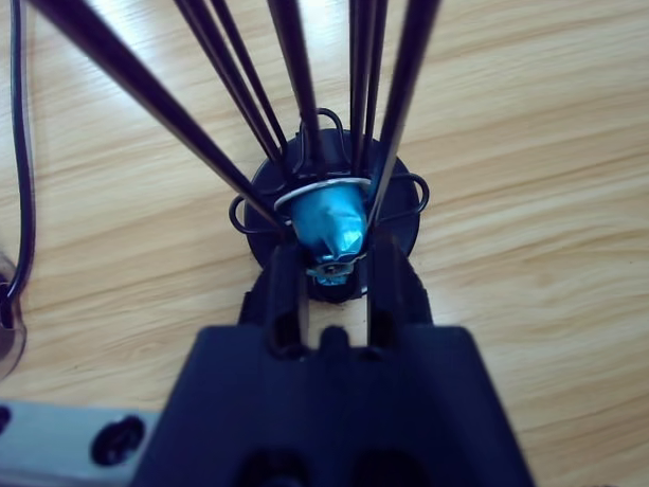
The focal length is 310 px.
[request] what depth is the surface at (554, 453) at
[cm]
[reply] 17.2 cm
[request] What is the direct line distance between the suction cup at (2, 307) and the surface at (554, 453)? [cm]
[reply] 35.2 cm
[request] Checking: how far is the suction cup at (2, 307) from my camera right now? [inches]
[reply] 7.9 in
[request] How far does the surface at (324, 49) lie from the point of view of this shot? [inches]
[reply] 8.9 in
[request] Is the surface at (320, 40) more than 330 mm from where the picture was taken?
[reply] no
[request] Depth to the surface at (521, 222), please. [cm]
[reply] 19.6 cm
